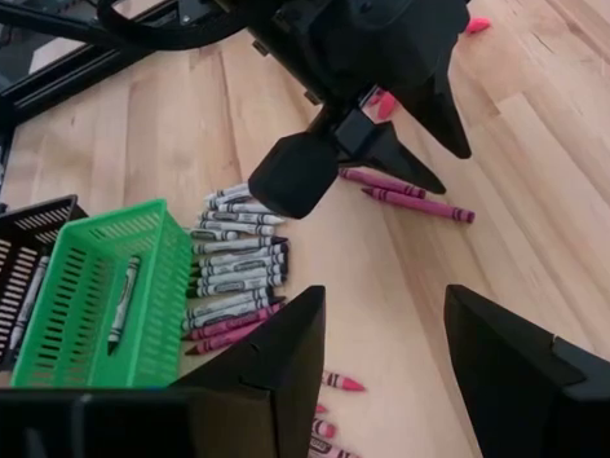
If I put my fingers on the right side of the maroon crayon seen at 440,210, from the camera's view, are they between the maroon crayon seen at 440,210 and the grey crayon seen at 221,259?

no

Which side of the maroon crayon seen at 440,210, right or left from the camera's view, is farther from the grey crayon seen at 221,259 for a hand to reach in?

right

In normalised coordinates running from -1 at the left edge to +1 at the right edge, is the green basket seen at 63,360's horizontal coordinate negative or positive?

negative

